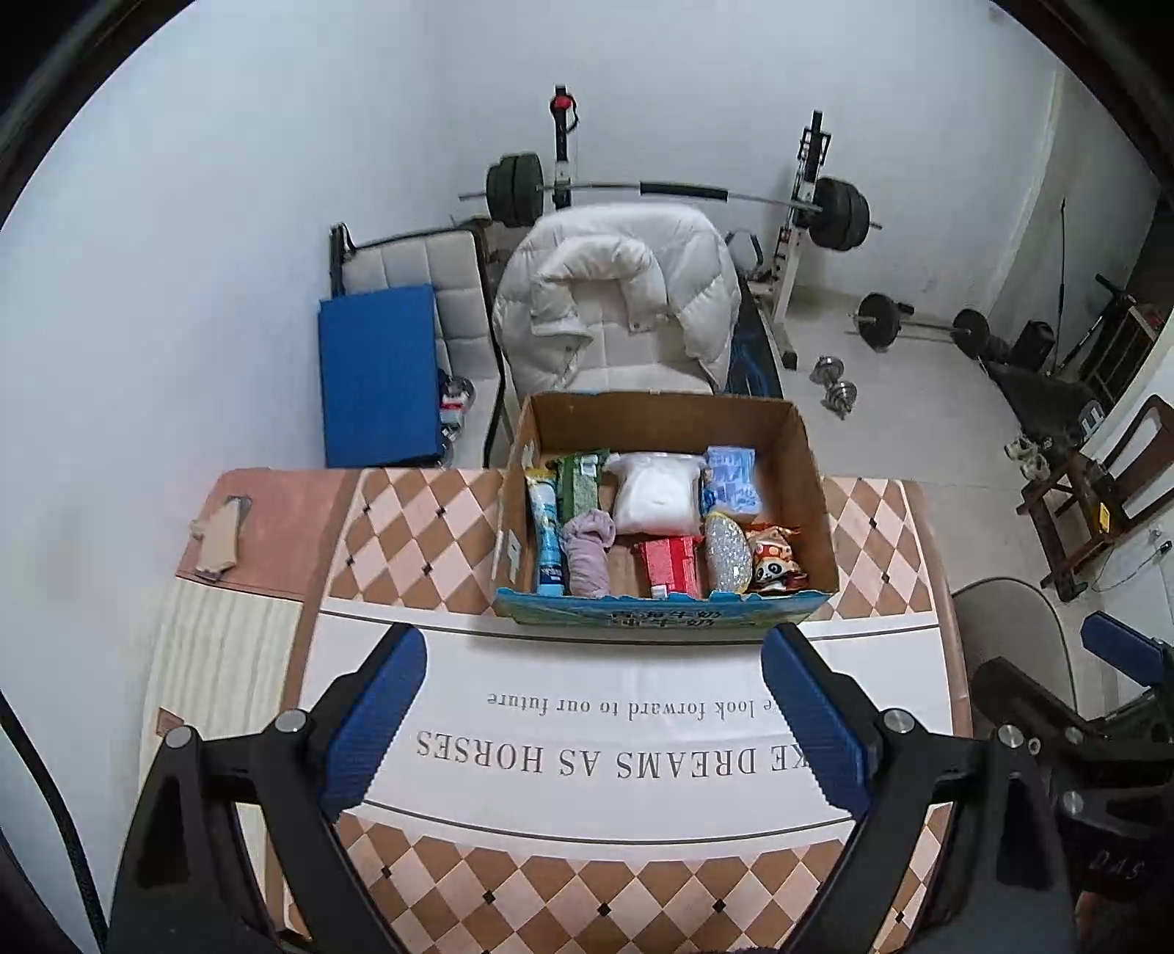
**Locate a blue tube and estimate the distance from the camera (inches).**
(547,539), 19.6in

**Locate the white puffy jacket with one point.**
(617,293)

